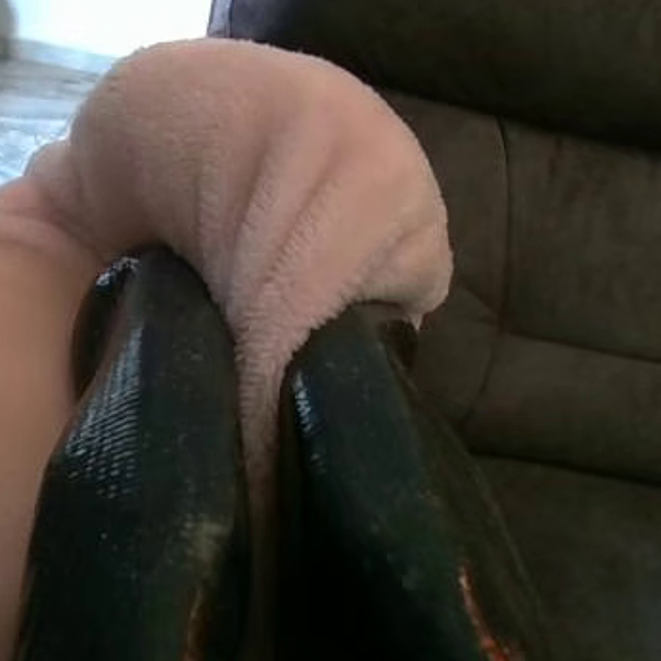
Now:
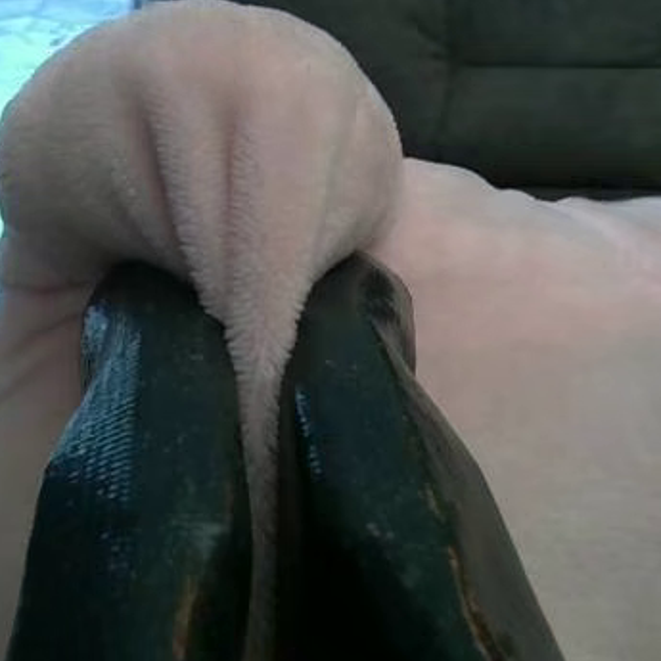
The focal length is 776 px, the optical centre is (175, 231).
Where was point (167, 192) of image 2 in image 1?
moved
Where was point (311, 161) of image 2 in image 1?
moved
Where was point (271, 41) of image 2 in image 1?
moved
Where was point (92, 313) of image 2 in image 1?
on the gripper
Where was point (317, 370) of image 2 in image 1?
on the gripper
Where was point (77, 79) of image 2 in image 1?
moved
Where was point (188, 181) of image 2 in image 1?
moved
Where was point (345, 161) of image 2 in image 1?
moved
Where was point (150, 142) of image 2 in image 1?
moved
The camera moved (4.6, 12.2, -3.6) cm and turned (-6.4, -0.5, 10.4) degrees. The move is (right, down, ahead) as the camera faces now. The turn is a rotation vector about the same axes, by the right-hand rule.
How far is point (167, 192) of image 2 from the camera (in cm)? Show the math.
Match in image 1: it moved, so can't triangulate
Depth by eye ≈ 7.7 cm
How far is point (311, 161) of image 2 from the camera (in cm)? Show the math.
Match in image 1: it moved, so can't triangulate
Depth by eye ≈ 7.8 cm
